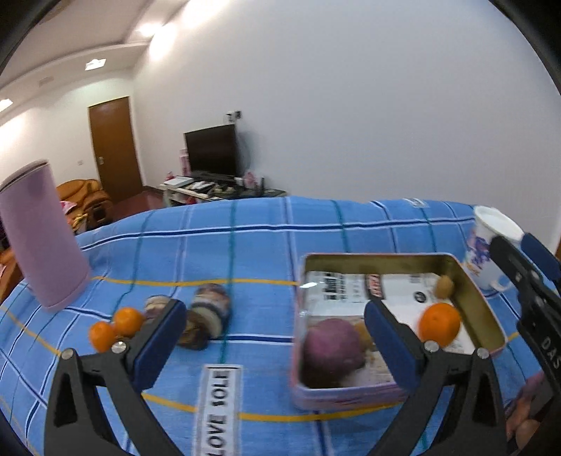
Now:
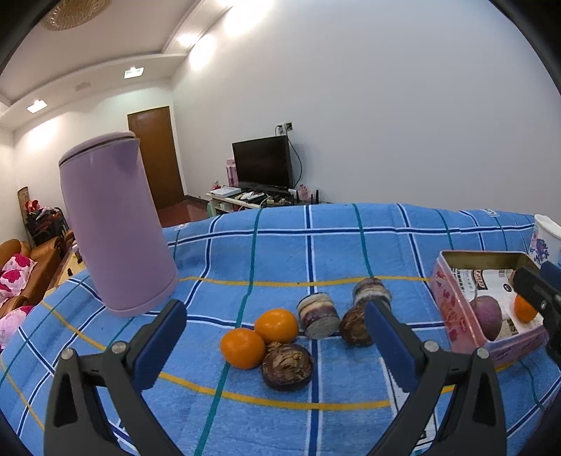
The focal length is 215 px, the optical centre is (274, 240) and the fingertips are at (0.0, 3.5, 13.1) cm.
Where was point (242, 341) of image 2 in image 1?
[100, 331]
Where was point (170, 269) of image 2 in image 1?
[81, 270]
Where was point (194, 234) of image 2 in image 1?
[103, 237]
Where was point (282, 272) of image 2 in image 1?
[157, 272]
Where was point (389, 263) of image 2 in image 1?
[256, 264]
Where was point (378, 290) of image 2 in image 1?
[207, 298]
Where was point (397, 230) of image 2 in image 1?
[273, 228]
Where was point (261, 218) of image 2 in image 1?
[148, 221]
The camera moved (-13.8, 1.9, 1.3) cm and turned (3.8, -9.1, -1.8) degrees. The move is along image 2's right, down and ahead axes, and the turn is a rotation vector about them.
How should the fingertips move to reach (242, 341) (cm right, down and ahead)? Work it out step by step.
In image 1: (100, 331)
Lens distortion: too large to triangulate
Estimated depth: about 16.5 cm
Right of the camera: about -2.7 cm
Down from the camera: about 8.5 cm
Offset = (right, down, depth) - fingertips = (-2.7, 8.5, 16.5) - (0.0, 3.5, 13.1) = (-2.7, 5.0, 3.4) cm
Between the fingers? no
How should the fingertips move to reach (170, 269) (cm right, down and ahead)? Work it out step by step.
In image 1: (81, 270)
Lens distortion: too large to triangulate
Estimated depth: about 28.3 cm
Right of the camera: about -15.1 cm
Down from the camera: about 4.3 cm
Offset = (right, down, depth) - fingertips = (-15.1, 4.3, 28.3) - (0.0, 3.5, 13.1) = (-15.1, 0.8, 15.2) cm
Between the fingers? no
